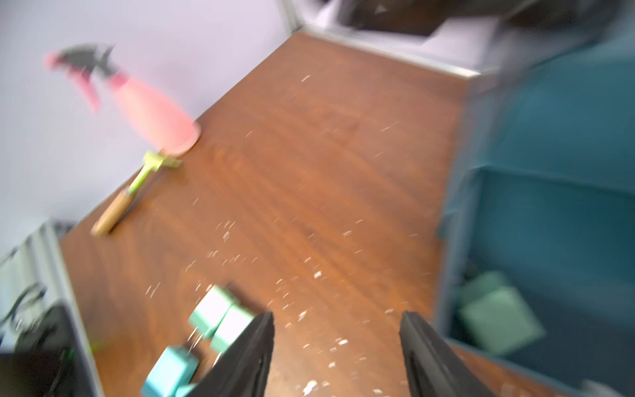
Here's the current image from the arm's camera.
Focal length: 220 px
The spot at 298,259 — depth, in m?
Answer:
0.312 m
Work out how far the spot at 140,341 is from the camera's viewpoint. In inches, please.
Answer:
12.1 in
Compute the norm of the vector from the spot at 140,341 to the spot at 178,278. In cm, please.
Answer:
8.4 cm
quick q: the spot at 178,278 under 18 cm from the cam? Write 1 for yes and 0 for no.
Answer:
0
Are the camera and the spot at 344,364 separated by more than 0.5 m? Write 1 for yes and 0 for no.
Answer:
0
